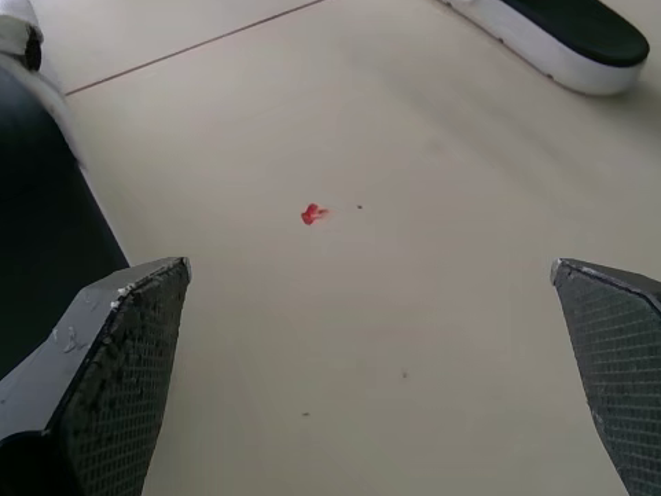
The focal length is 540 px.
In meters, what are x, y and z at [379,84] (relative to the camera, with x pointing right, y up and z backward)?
(0.029, 0.096, -0.315)

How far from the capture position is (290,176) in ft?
0.85

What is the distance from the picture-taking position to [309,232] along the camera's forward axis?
0.24m

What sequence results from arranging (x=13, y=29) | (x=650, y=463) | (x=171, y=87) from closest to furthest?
1. (x=650, y=463)
2. (x=13, y=29)
3. (x=171, y=87)

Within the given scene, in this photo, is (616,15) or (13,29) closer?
(13,29)

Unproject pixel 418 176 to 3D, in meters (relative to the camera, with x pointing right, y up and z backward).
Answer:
(0.045, 0.036, -0.276)

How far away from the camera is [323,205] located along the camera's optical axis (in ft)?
0.83

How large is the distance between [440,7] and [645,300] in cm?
35.2

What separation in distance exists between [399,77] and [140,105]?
150mm

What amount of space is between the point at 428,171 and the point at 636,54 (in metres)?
0.17

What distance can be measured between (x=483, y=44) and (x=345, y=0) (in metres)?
0.10

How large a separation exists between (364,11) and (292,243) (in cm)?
20.0

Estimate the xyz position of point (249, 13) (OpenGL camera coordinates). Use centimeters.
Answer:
(-5.0, 14.5, -32.9)

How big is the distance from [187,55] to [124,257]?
142 mm

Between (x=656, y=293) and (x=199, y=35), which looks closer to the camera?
(x=656, y=293)

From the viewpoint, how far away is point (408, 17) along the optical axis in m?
0.36

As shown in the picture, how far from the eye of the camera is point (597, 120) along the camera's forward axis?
0.34m

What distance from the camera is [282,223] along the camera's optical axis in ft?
0.79

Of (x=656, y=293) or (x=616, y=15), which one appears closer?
(x=656, y=293)

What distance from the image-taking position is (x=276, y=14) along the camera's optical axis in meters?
0.34

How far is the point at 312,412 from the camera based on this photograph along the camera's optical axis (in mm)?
190

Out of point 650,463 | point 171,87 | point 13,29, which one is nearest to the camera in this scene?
point 650,463

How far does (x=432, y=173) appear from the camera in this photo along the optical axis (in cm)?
28.0
